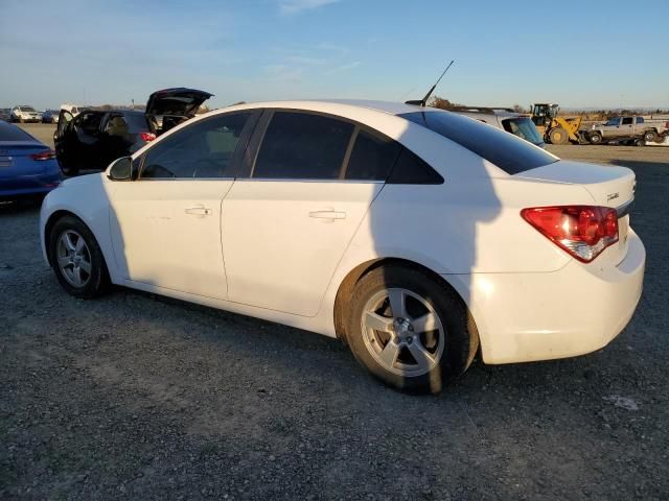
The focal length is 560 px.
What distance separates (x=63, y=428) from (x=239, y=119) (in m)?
2.12

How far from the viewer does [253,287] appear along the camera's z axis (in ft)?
11.4

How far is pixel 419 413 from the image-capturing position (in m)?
2.90

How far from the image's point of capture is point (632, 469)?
2.43 meters

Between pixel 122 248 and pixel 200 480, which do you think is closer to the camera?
pixel 200 480

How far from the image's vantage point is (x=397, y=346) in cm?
305

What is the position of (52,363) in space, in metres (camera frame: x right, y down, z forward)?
(-1.74, 0.70, 3.44)

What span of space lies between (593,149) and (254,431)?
90.0ft

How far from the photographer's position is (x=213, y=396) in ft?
10.1

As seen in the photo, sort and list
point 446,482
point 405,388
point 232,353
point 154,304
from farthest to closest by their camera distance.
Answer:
point 154,304
point 232,353
point 405,388
point 446,482

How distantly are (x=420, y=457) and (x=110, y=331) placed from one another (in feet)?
8.11

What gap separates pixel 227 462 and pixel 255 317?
1.43 metres

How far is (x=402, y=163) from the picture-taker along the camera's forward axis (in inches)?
118

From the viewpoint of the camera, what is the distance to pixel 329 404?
3004 mm

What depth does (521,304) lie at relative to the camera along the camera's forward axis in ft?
8.75

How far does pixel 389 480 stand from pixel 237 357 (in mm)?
1504

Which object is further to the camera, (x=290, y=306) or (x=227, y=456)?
(x=290, y=306)

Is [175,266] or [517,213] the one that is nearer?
[517,213]

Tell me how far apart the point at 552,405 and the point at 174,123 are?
10.2 m

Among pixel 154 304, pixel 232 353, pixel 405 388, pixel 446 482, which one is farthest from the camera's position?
pixel 154 304

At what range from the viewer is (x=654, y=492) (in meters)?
2.28

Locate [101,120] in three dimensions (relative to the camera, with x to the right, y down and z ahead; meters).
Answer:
(-4.66, -2.61, 11.15)

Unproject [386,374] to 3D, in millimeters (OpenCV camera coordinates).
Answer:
(289, 691, 3102)
